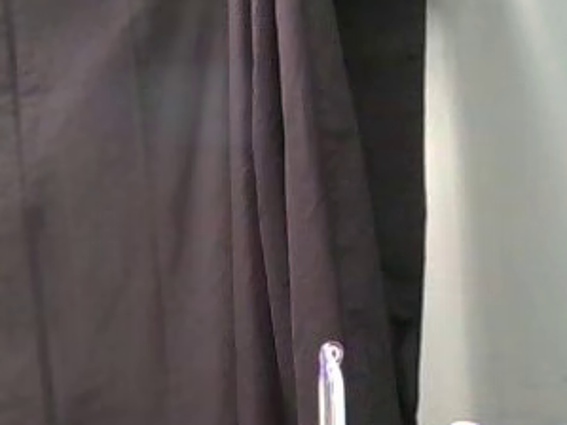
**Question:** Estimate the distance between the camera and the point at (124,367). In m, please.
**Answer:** Around 1.160 m.

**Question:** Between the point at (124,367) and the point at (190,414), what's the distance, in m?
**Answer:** My estimate is 0.129 m.

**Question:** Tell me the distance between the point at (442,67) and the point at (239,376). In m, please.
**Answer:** Looks like 0.654 m.

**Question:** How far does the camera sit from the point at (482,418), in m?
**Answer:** About 1.202 m from the camera.

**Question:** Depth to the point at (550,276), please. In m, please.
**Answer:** The point at (550,276) sits about 1.031 m away.

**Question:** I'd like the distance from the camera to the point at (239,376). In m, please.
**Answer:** It's about 1.035 m away.

